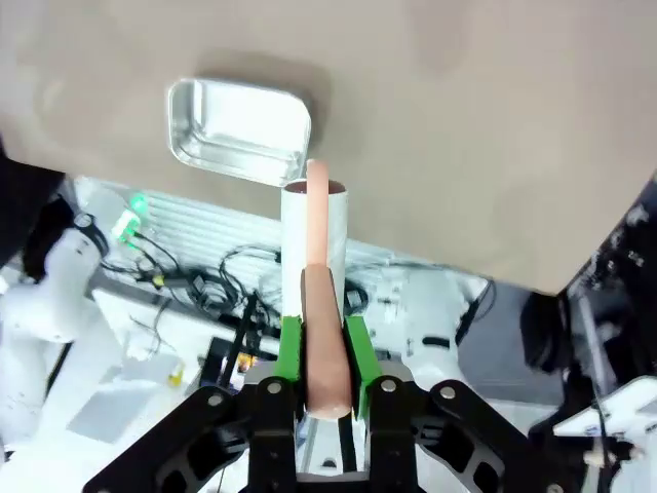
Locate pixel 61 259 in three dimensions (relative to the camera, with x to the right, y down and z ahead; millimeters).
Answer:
(-569, 16, 643)

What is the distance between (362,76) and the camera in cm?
41.2

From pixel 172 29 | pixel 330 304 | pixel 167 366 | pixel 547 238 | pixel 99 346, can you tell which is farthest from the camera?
pixel 99 346

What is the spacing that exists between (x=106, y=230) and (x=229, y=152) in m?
0.465

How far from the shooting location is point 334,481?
76 millimetres

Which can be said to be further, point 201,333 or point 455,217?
point 201,333

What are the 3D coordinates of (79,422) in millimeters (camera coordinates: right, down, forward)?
(-896, 611, 1015)

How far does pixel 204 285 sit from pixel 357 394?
92.3 cm

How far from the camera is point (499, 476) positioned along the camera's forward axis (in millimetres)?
75

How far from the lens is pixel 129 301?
109.0 centimetres

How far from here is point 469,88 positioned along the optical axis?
15.62 inches

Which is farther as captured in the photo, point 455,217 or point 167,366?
point 167,366

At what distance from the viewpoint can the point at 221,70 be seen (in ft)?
1.407

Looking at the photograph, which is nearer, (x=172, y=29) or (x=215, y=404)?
(x=215, y=404)

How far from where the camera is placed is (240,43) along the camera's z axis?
402 mm

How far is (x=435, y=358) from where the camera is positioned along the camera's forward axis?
0.682 meters

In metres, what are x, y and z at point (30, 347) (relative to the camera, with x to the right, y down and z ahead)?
(-0.590, 0.189, 0.543)

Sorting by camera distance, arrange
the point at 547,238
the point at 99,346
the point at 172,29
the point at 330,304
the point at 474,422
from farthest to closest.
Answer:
1. the point at 99,346
2. the point at 547,238
3. the point at 172,29
4. the point at 330,304
5. the point at 474,422

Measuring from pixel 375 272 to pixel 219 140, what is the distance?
19.47 inches

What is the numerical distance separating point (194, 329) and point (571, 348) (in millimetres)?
1879

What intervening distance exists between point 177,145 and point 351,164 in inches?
9.55

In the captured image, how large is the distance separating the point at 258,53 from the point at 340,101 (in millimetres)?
120

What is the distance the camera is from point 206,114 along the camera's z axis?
479 millimetres
